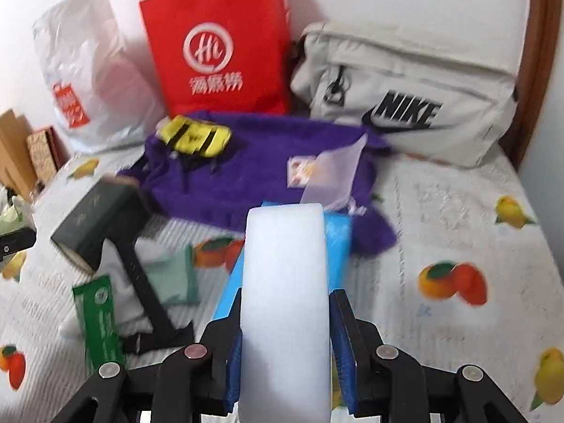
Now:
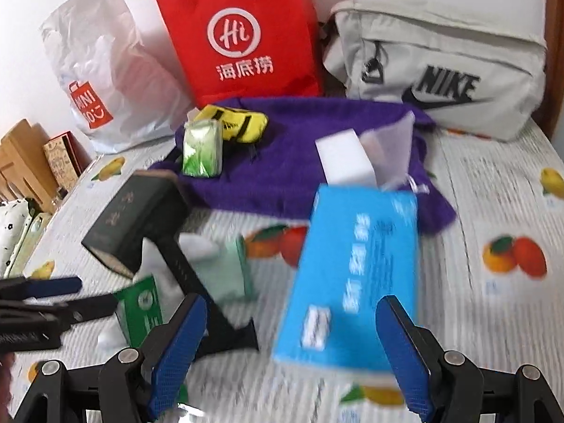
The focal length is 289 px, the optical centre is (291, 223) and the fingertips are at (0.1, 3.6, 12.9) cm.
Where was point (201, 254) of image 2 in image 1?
[153, 259]
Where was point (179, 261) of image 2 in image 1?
[134, 264]
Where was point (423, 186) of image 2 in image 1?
[361, 210]
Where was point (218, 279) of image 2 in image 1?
[166, 282]
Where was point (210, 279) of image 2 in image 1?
[158, 282]
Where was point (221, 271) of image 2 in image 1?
[169, 276]
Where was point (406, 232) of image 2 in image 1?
[331, 254]
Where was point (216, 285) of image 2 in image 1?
[163, 287]
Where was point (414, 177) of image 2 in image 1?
[357, 200]
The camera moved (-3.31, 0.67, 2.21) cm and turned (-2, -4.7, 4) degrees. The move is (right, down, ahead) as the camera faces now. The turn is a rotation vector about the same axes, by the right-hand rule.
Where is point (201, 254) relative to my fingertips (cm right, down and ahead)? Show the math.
Same point in image 1: (153, 259)
Lens distortion: too large to triangulate
Depth ≈ 27.9 cm
Right of the camera ≈ -9.0 cm
Down from the camera ≈ 3.1 cm
Offset = (right, down, depth) - fingertips = (-9.0, 3.1, 27.9) - (0.1, 3.6, 12.9) = (-9.1, -0.5, 15.0) cm
Would the fingertips close on that exact spot? no
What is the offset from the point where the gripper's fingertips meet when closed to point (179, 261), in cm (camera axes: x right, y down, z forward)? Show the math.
Same point in image 1: (134, 264)
Lens distortion: too large to triangulate
Depth ≈ 27.1 cm
Right of the camera ≈ -11.1 cm
Down from the camera ≈ 3.8 cm
Offset = (right, down, depth) - fingertips = (-11.1, 3.8, 27.1) - (0.1, 3.6, 12.9) = (-11.2, 0.2, 14.2) cm
Would the fingertips close on that exact spot? no
